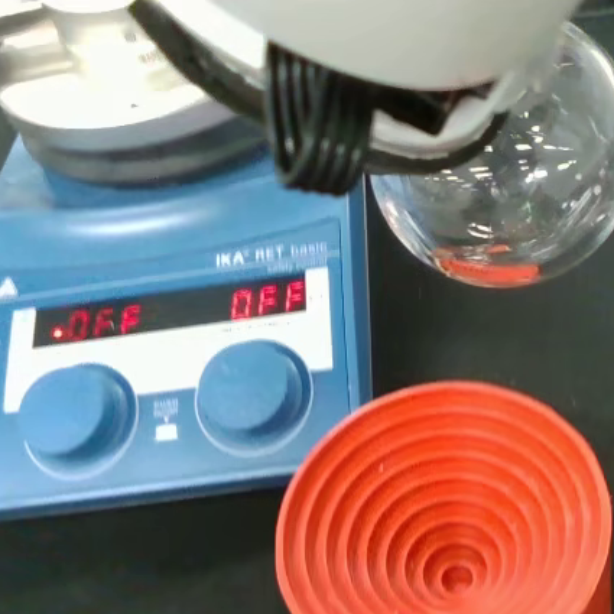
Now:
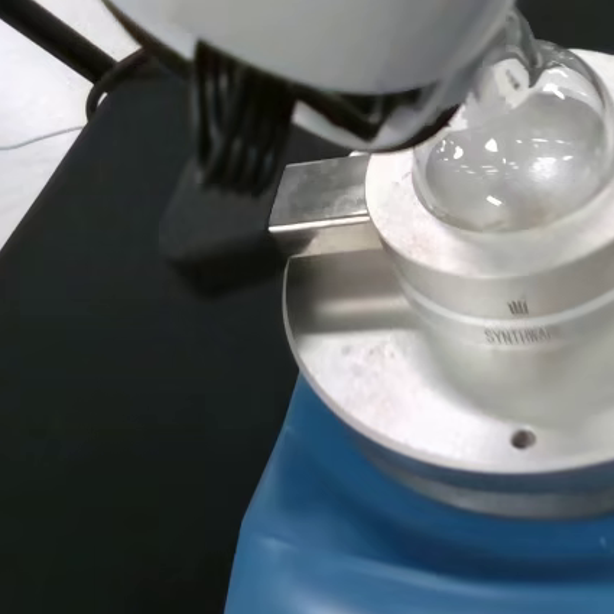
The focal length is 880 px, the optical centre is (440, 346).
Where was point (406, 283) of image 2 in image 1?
[68, 45]
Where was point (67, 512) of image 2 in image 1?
out of view
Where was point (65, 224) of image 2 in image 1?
out of view
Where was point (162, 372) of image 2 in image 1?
out of view
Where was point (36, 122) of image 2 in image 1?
out of view
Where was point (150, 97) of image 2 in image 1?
out of view
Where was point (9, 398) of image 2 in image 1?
out of view
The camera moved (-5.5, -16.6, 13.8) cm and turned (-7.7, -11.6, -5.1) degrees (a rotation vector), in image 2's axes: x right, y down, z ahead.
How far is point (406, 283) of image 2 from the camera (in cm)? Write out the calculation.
Same point in image 1: (68, 45)
Lens distortion: small
Without the rotation = (68, 45) rotated by (7.7, 11.6, 5.1) degrees = (282, -96)
Shift in y = -96 - 283 = -379 px
Pixels from centre = -96 - 346 = -442 px
Depth = (focal length · move down - pixels from centre · move ahead) / shift = (880 · (-16.6) - (-442) · 13.8) / (-379) = (-14608 - (-6099.6)) / (-379) = -8508.4 / (-379) = 22.4 cm
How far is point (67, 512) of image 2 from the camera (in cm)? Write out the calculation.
Same point in image 1: out of view, so can't triangulate
Depth ≈ 32.6 cm
